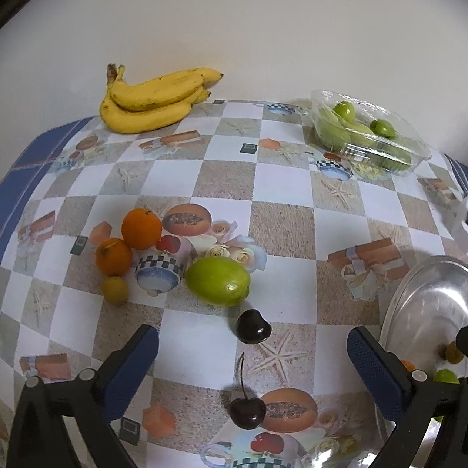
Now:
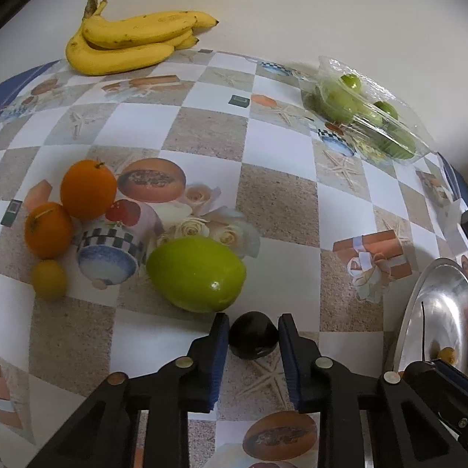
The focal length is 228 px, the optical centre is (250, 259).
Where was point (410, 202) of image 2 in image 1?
[410, 210]
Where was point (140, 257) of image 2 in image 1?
[181, 274]
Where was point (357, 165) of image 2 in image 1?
[352, 186]
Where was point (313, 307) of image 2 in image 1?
[310, 305]
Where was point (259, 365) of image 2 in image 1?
[266, 349]
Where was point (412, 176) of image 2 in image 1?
[413, 184]
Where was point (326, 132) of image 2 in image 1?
[323, 162]
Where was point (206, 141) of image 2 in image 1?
[224, 187]
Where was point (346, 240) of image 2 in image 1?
[340, 251]
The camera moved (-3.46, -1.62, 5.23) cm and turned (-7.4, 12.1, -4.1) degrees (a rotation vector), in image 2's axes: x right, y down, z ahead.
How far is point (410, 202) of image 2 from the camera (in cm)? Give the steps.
Match in image 1: (410, 210)
Lens distortion: too large to triangulate
Estimated depth ≈ 23.0 cm
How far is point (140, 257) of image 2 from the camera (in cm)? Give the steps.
Match in image 1: (181, 274)
Lens distortion: too large to triangulate
Estimated depth ≈ 13.1 cm
